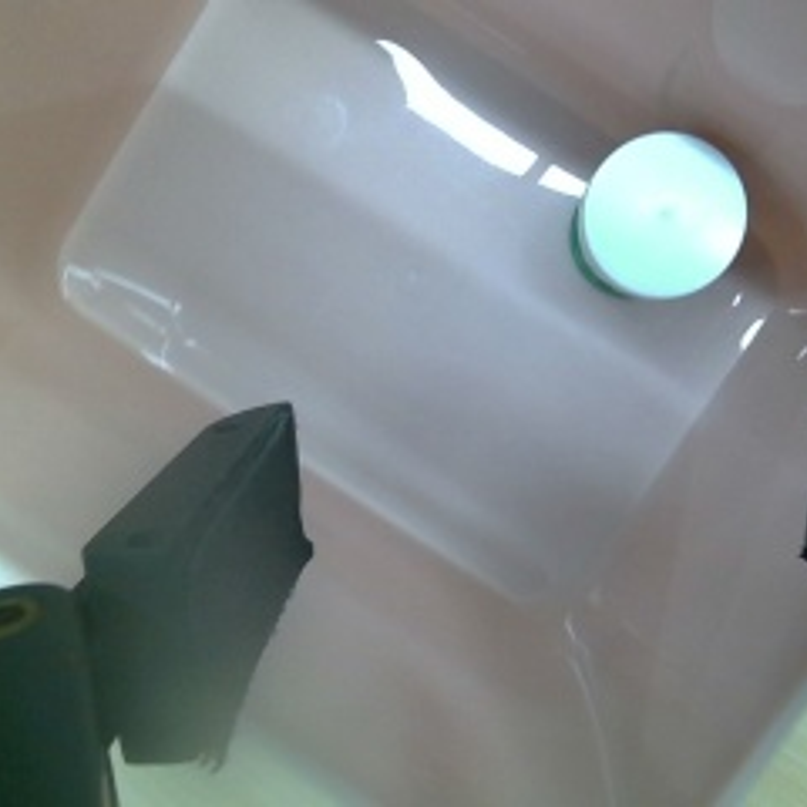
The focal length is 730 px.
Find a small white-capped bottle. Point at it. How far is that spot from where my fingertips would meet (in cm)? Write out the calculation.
Where the fingertips would meet: at (547, 445), depth ≈ 11.2 cm
Small white-capped bottle: at (660, 213), depth ≈ 17.8 cm
Ahead = object depth - fingertip depth = 17.8 - 11.2 = 6.6 cm
Right of the fingertips ≈ 3.3 cm
Down from the fingertips ≈ -5.3 cm
Total distance = sqrt(ahead^2 + right^2 + down^2) = sqrt(6.6^2 + 3.3^2 + (-5.3)^2) = 9.1 cm
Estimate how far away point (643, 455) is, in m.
0.239
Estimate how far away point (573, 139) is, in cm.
23.1
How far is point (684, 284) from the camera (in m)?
0.179
